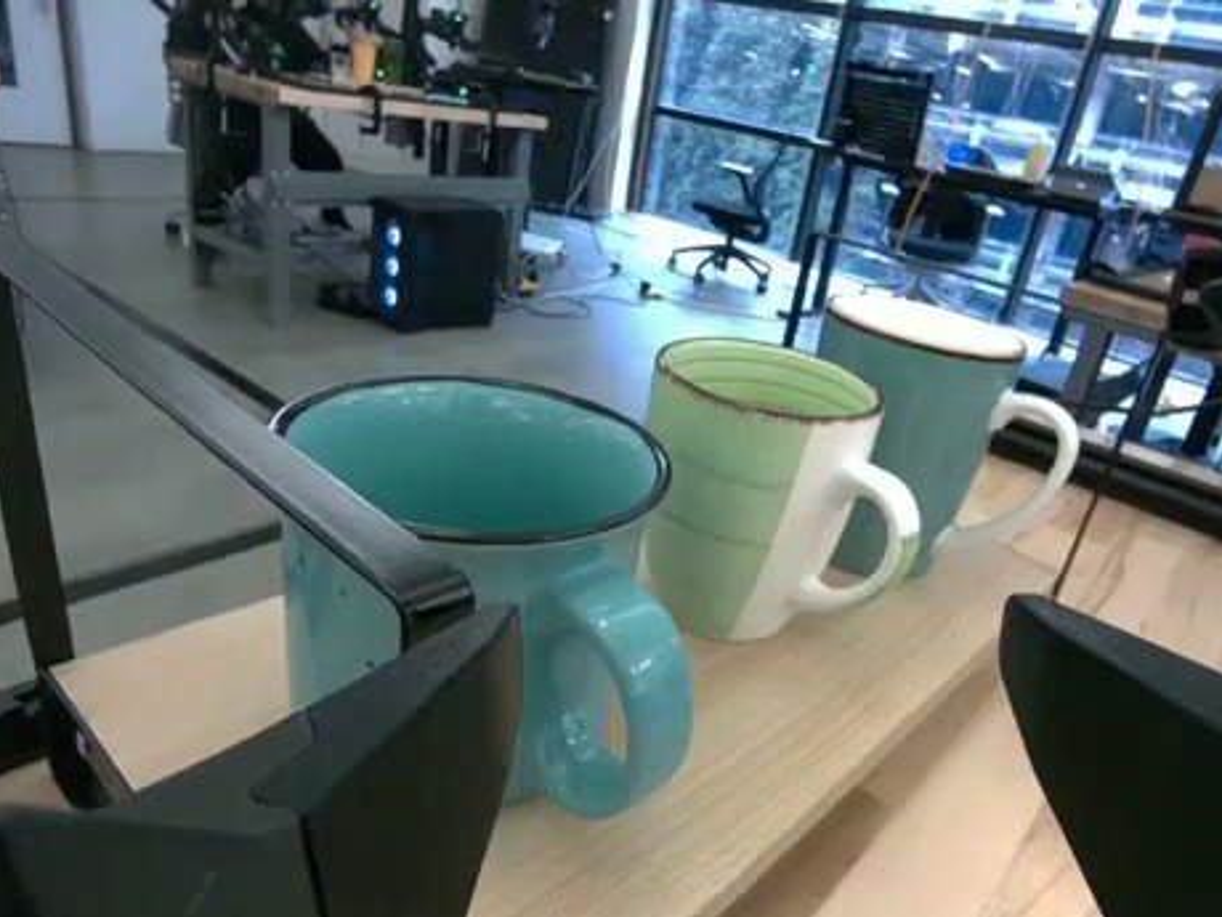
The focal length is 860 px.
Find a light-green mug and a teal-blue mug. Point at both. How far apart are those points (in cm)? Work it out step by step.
Light-green mug: pixel (763, 415), depth ~ 29.7 cm
Teal-blue mug: pixel (522, 477), depth ~ 28.8 cm
Difference across the image ~ 8.4 cm
Depth difference = 29.7 - 28.8 = 0.9 cm
Straight-line distance = sqrt(difference across the image**2 + depth difference**2) = sqrt(8.4**2 + 0.9**2) = 8.4 cm
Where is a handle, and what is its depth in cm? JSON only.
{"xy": [864, 479], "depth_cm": 31.1}
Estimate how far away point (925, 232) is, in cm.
386.3
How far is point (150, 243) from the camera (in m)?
3.571
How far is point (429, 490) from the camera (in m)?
0.280
